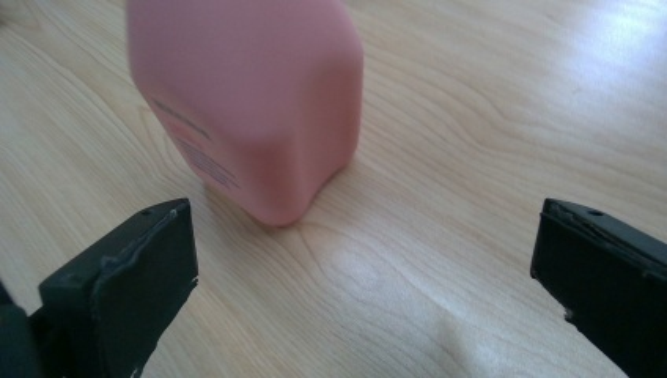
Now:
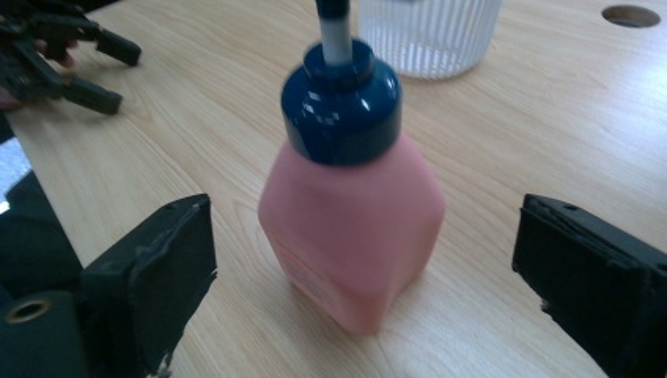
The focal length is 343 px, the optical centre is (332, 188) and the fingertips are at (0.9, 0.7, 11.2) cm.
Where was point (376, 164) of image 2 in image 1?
out of view
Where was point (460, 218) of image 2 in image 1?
[396, 108]
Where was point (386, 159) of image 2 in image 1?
out of view
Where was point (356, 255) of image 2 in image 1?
[238, 88]
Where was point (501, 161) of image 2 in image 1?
[442, 52]
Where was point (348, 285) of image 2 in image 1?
[236, 135]
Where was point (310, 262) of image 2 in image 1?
[190, 114]
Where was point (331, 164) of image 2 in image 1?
out of view
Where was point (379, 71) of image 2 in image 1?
out of view
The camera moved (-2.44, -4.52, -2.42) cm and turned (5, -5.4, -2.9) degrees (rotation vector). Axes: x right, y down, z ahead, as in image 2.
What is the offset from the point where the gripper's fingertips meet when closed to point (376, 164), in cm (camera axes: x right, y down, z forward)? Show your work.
Match in image 1: out of view, so can't triangulate
Estimated depth ≈ 10.9 cm
Right of the camera = (x - centre x) · depth / focal length = (376 - 332) · 10.9 / 343 = 1.4 cm
Down from the camera = (y - centre y) · depth / focal length = (164 - 188) · 10.9 / 343 = -0.8 cm
Offset = (right, down, depth) - fingertips = (1.4, -0.8, 10.9) - (0.9, 0.7, 11.2) = (0.5, -1.5, -0.3) cm
Between the fingers? maybe
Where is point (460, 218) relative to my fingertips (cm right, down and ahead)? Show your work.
Match in image 1: (396, 108)
Lens distortion: small
Without the rotation = (396, 108) rotated by (-5, 5.4, 2.9) degrees = (432, 142)
Shift in y = 142 - 218 = -76 px
Pixels from centre = 142 - 188 = -46 px
Depth = (focal length · move down - pixels from centre · move ahead) / shift = (343 · (-4.52) - (-46) · (-2.42)) / (-76) = (-1550.36 - 111.32) / (-76) = -1661.68 / (-76) = 21.9 cm
Right of the camera = (x - centre x) · depth / focal length = (460 - 332) · 21.9 / 343 = 8.2 cm
Down from the camera = (y - centre y) · depth / focal length = (218 - 188) · 21.9 / 343 = 1.9 cm
Offset = (right, down, depth) - fingertips = (8.2, 1.9, 21.9) - (0.9, 0.7, 11.2) = (7.3, 1.2, 10.7) cm
Between the fingers? no
